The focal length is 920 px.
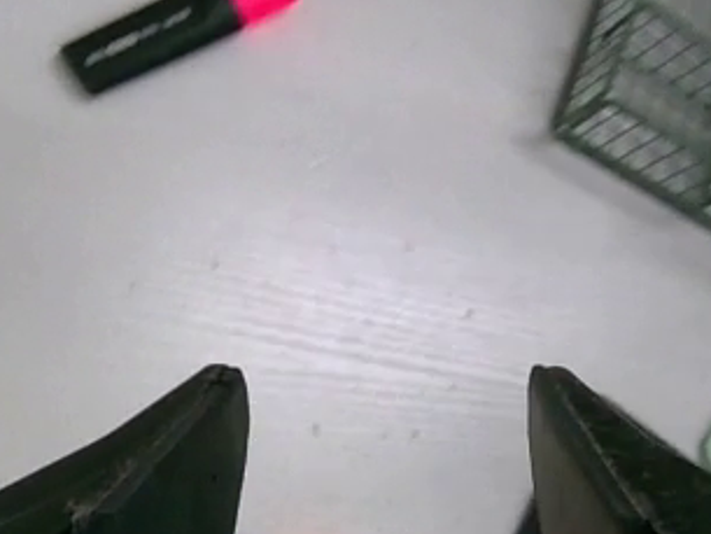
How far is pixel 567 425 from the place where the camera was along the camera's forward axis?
0.111m

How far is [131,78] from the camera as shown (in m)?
0.384

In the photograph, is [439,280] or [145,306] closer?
[145,306]

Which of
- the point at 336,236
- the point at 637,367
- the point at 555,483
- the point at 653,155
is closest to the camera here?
the point at 555,483

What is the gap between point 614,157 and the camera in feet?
1.497

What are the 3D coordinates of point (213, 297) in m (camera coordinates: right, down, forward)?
(-0.057, 0.012, 0.376)

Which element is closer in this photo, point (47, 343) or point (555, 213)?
point (47, 343)

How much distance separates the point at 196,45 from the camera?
39.4 cm

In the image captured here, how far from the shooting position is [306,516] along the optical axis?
0.364m

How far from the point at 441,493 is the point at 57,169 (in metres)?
0.205

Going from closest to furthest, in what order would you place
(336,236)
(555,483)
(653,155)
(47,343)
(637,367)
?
(555,483) → (47,343) → (336,236) → (637,367) → (653,155)

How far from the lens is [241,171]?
394mm

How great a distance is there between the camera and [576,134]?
45.1 cm

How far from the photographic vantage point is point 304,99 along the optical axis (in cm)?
41.3

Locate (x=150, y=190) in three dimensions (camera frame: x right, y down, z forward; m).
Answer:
(-0.083, -0.031, 0.379)

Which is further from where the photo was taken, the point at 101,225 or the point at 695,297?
the point at 695,297

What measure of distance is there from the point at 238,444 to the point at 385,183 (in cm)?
28.1

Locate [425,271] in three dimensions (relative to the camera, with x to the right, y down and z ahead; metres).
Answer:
(0.032, 0.002, 0.410)

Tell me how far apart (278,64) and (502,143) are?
11.4 cm

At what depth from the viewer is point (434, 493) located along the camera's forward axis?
383 millimetres

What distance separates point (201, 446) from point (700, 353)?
1.254 feet

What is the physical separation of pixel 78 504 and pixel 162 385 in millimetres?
276

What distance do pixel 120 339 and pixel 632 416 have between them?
236mm
